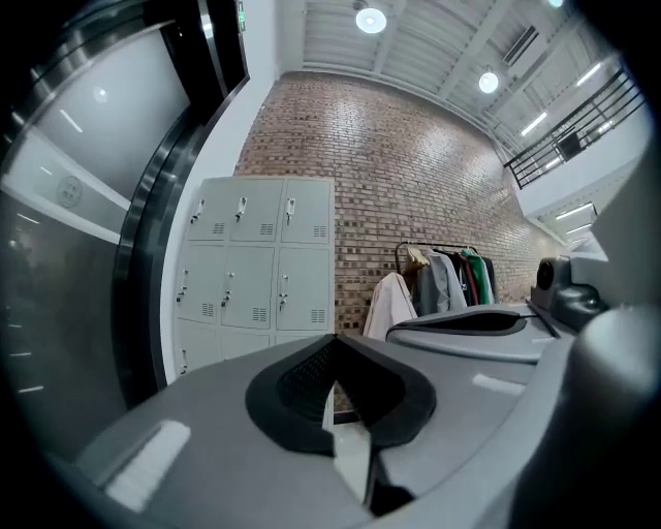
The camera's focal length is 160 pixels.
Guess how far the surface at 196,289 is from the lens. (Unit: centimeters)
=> 67.4 centimeters
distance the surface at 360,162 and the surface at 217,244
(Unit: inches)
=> 61.6 inches
